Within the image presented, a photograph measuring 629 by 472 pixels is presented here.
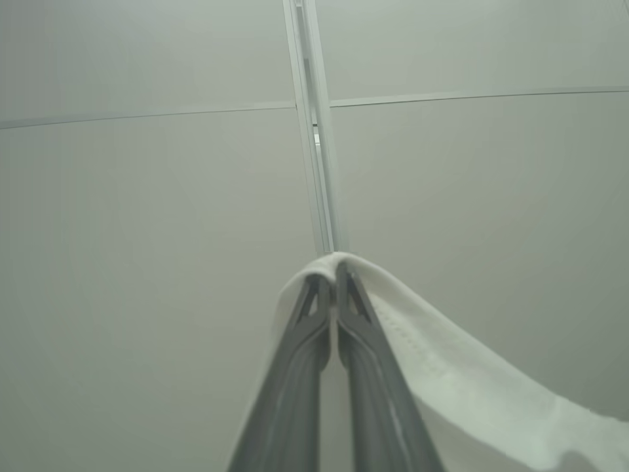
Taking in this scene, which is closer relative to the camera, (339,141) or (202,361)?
(202,361)

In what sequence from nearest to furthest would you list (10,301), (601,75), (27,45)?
1. (10,301)
2. (27,45)
3. (601,75)

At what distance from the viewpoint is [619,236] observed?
768 mm

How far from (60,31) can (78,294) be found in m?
0.607

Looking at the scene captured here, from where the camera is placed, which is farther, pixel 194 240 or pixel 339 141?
pixel 339 141

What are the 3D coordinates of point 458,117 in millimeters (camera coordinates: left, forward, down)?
(-372, 812, -307)

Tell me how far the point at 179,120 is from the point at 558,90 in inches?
39.27

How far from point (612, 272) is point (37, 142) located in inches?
54.54

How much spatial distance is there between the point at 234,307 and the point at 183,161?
338mm

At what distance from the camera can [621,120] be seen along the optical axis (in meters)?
0.839

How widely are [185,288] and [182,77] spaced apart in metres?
0.481

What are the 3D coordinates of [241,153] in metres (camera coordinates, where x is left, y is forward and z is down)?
(0.162, 0.741, -0.183)

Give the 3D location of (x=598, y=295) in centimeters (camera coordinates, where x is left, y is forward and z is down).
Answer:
(-71.7, 73.5, 14.9)

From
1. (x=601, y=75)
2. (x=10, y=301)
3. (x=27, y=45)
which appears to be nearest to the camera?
(x=10, y=301)

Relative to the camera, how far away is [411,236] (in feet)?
2.434

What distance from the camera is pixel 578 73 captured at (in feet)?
2.827

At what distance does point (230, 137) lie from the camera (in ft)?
2.449

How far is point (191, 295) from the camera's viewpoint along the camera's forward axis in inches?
26.43

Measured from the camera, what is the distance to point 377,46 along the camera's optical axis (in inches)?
32.70

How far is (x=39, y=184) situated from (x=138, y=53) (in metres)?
0.363

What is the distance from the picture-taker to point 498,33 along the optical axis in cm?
86.7

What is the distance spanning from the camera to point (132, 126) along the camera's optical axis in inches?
28.78

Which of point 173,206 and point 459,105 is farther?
point 459,105
